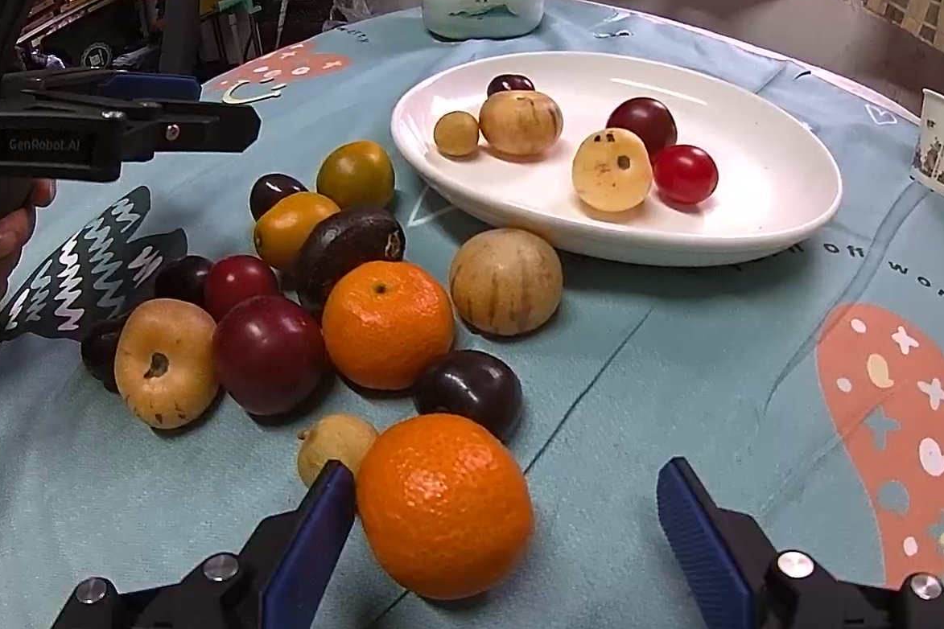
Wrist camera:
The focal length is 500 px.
**Should a planner that only sees the right half of the picture be able to grasp the apple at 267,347?**
no

**To make the apple bump the orange at 446,511 by a sideways shove, should the shove go leftward or rightward, as the camera sees it?**
rightward

